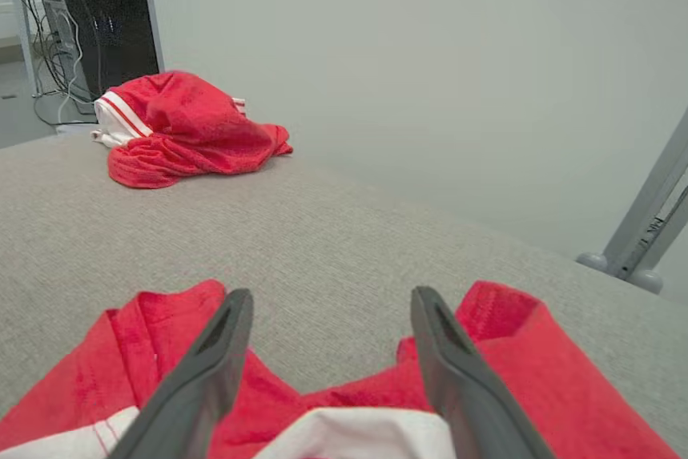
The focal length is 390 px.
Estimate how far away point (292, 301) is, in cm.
24.8
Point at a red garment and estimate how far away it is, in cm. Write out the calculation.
Location: (200, 138)
Edge pixels: (185, 73), (202, 173)
Size in the image = √((202 − 185)² + (173 − 73)²) = 101 px
Physical size ≈ 9.0 cm
Depth = focal length × physical size / size in the image = 390 × 9.0 / 101 = 34.8 cm
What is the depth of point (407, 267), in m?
0.289
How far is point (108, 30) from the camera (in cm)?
162.9
